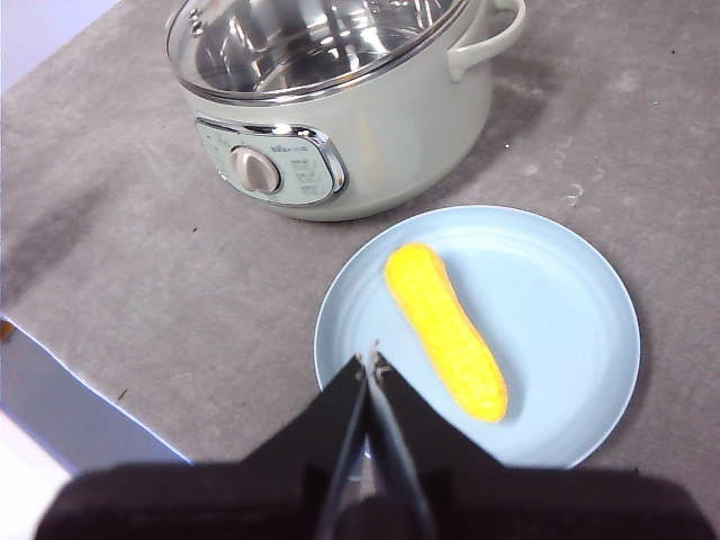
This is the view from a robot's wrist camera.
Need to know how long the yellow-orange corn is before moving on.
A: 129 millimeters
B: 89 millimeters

A

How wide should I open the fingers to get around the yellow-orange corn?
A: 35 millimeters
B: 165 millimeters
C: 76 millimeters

A

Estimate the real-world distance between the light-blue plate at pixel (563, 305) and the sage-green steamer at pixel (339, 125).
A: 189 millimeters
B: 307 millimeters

A

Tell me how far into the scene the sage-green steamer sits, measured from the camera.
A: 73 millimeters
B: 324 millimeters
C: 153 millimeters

B

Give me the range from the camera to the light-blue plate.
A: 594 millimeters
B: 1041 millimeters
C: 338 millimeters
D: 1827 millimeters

C

